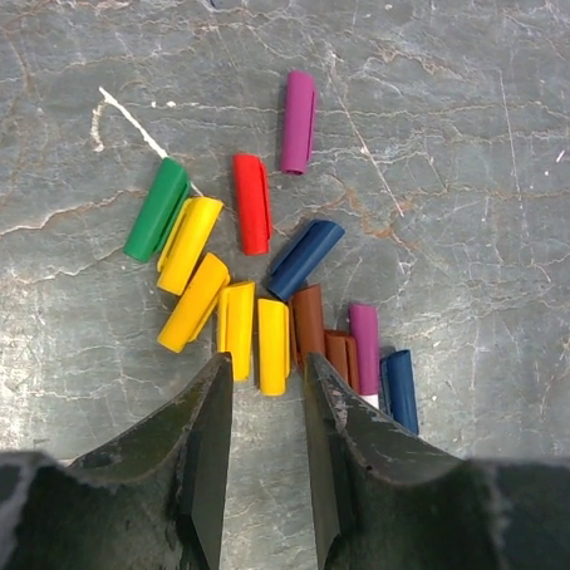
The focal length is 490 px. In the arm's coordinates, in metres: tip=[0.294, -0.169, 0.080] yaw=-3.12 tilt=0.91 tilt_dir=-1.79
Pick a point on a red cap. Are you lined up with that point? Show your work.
Red cap: at (251, 202)
Where the gripper would land if lowered vertically: (227, 346)
Gap right in the image ≈ 0.010 m
Gap up in the image ≈ 0.059 m
Image right, in the arm's axes = (cos(yaw), sin(yaw)) = (cos(-3.12), sin(-3.12)) = (-1.000, -0.022)
Image up, in the arm's axes = (-sin(yaw), cos(yaw)) = (0.022, -1.000)
Move = gap right × image right + gap up × image up = 0.010 × (-1.000, -0.022) + 0.059 × (0.022, -1.000) = (-0.009, -0.059) m
Goal = tip + move = (0.294, -0.169) + (-0.009, -0.059) = (0.285, -0.228) m
Length of the move = √((-0.009)² + (-0.059)²) = 0.060 m
Lined up (within 0.02 m)? 0.060 ≥ 0.02, so no
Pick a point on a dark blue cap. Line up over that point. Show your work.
Dark blue cap: at (304, 259)
Where the gripper would land if lowered vertically: (227, 346)
Gap right in the image ≈ 0.033 m
Gap up in the image ≈ 0.036 m
Image right, in the arm's axes = (cos(yaw), sin(yaw)) = (cos(-3.12), sin(-3.12)) = (-1.000, -0.022)
Image up, in the arm's axes = (-sin(yaw), cos(yaw)) = (0.022, -1.000)
Move = gap right × image right + gap up × image up = 0.033 × (-1.000, -0.022) + 0.036 × (0.022, -1.000) = (-0.032, -0.037) m
Goal = tip + move = (0.294, -0.169) + (-0.032, -0.037) = (0.262, -0.206) m
Length of the move = √((-0.032)² + (-0.037)²) = 0.049 m
Lined up already (within 0.02 m)? 0.049 ≥ 0.02, so no
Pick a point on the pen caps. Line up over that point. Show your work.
Pen caps: at (273, 345)
Where the gripper would land if lowered vertically: (227, 346)
Gap right in the image ≈ 0.020 m
Gap up in the image ≈ 0.000 m
Image right, in the arm's axes = (cos(yaw), sin(yaw)) = (cos(-3.12), sin(-3.12)) = (-1.000, -0.022)
Image up, in the arm's axes = (-sin(yaw), cos(yaw)) = (0.022, -1.000)
Move = gap right × image right + gap up × image up = 0.020 × (-1.000, -0.022) + 0.000 × (0.022, -1.000) = (-0.020, 0.000) m
Goal = tip + move = (0.294, -0.169) + (-0.020, 0.000) = (0.274, -0.169) m
Length of the move = √((-0.020)² + 0.000²) = 0.02000 m
Lined up already (within 0.02 m)? 0.02000 ≥ 0.02, so no
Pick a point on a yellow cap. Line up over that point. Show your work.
Yellow cap: at (190, 245)
Where the gripper would land if lowered vertically: (227, 346)
Gap right in the image ≈ -0.015 m
Gap up in the image ≈ 0.040 m
Image right, in the arm's axes = (cos(yaw), sin(yaw)) = (cos(-3.12), sin(-3.12)) = (-1.000, -0.022)
Image up, in the arm's axes = (-sin(yaw), cos(yaw)) = (0.022, -1.000)
Move = gap right × image right + gap up × image up = -0.015 × (-1.000, -0.022) + 0.040 × (0.022, -1.000) = (0.016, -0.040) m
Goal = tip + move = (0.294, -0.169) + (0.016, -0.040) = (0.310, -0.209) m
Length of the move = √(0.016² + (-0.040)²) = 0.043 m
Lined up already (within 0.02 m)? 0.043 ≥ 0.02, so no
